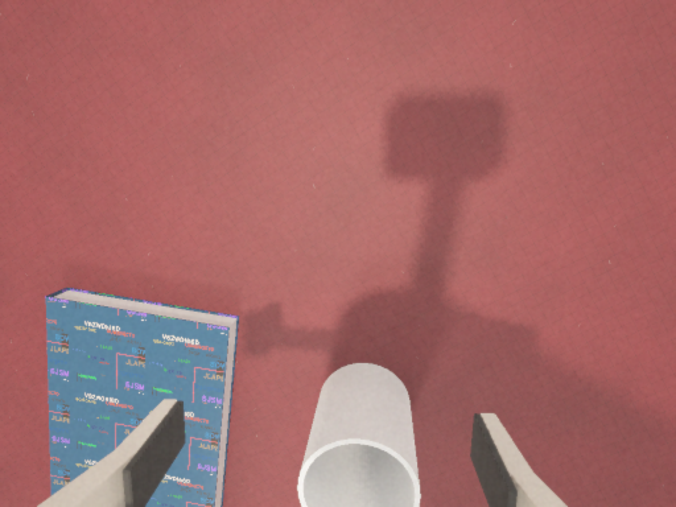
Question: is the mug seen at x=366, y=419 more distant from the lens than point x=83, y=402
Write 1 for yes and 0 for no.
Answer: 0

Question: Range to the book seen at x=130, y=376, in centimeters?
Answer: It's 33.1 centimeters away.

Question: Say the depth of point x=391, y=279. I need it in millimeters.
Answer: Close to 318 millimeters.

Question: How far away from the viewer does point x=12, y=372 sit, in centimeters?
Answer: Maybe 36.8 centimeters.

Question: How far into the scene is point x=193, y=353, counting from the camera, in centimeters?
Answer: Around 32.1 centimeters.

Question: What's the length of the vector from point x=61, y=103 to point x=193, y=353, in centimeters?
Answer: They're about 20.4 centimeters apart.

